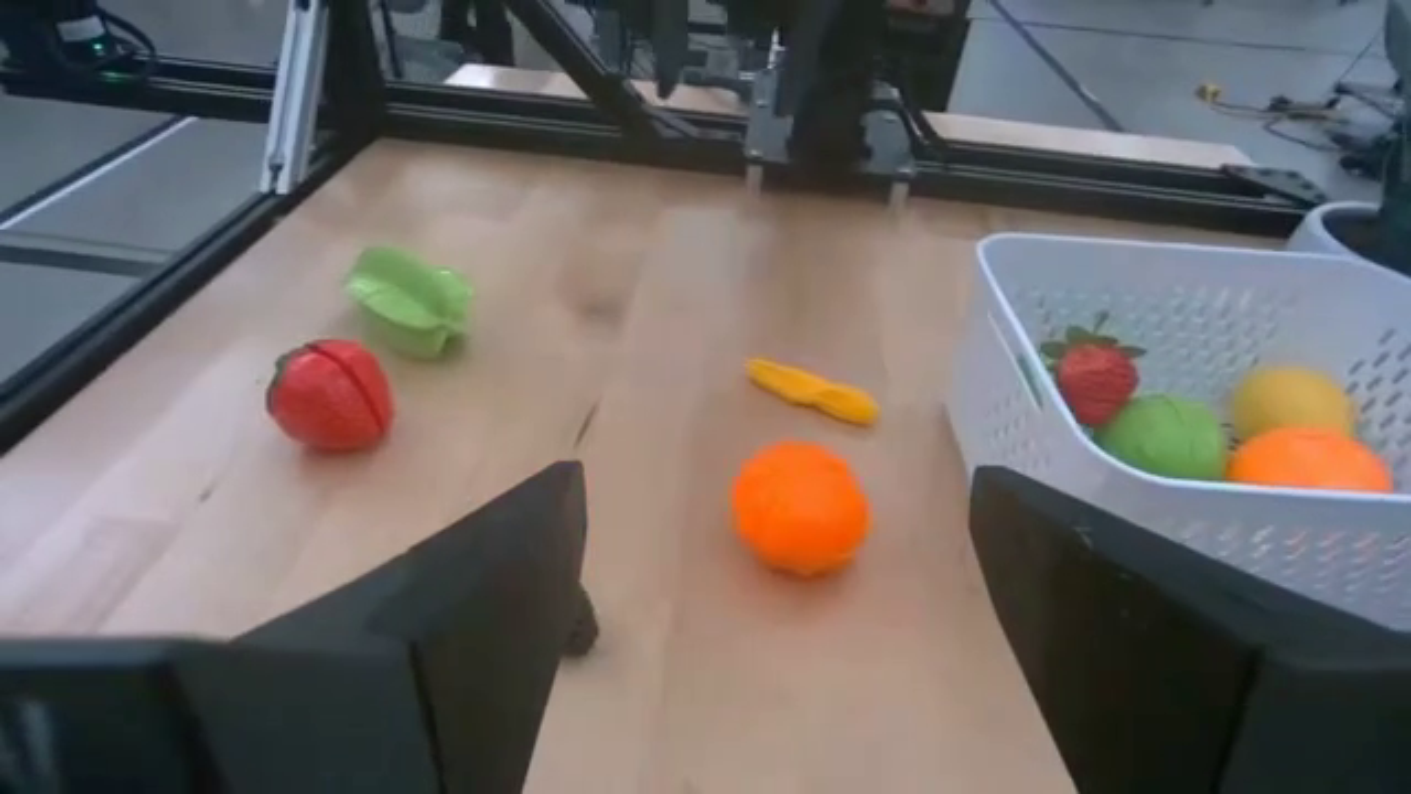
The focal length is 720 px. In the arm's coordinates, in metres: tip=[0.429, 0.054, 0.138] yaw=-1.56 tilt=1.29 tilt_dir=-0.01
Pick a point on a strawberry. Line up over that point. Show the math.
Strawberry: pixel (1090, 378)
Where the gripper would land: below the picture
Error right in the picture ≈ 0.170 m
Error up in the picture ≈ 0.185 m
Picture right, in the arm's axes = (cos(yaw), sin(yaw)) = (cos(-1.56), sin(-1.56)) = (0.011, -1.000)
Picture up, in the arm's axes = (-sin(yaw), cos(yaw)) = (1.000, 0.011)
Move = error right × picture right + error up × picture up = 0.170 × (0.011, -1.000) + 0.185 × (1.000, 0.011) = (0.187, -0.168) m
New position = tip + move = (0.429, 0.054) + (0.187, -0.168) = (0.616, -0.114) m
Distance to move = √(0.187² + (-0.168)²) = 0.251 m
Lined up before the move (within 0.02 m)? 0.251 ≥ 0.02, so no
